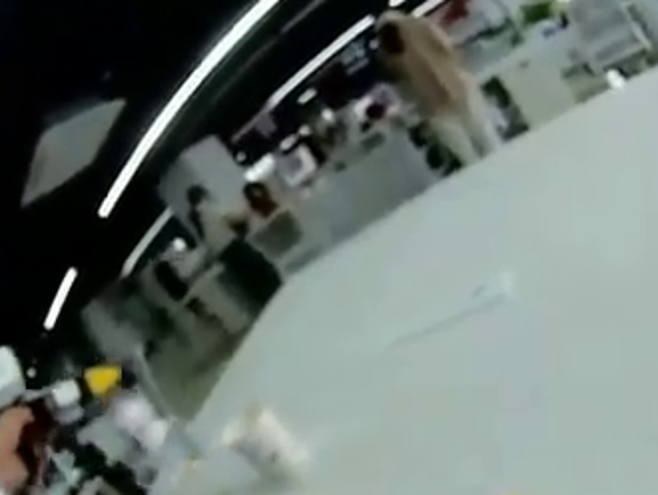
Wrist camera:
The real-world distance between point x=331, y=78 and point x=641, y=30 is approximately 2.46m.
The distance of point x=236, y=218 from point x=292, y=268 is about 0.90m.
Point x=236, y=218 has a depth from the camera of 3.69m.
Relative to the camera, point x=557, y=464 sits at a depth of 0.22m.
